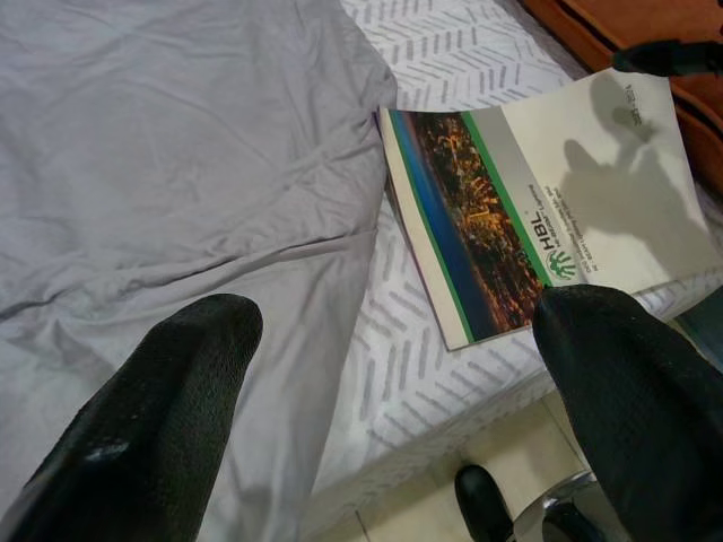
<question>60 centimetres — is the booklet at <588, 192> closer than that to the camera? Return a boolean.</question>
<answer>True</answer>
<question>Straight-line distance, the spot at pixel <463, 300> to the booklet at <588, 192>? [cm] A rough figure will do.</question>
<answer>17 centimetres.</answer>
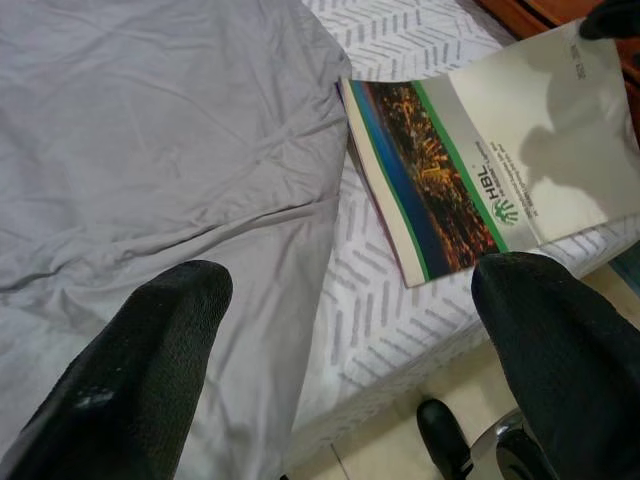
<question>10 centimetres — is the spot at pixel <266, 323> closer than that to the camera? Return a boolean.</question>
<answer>False</answer>
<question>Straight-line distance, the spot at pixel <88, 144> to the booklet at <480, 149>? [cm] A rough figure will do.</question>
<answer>35 centimetres.</answer>
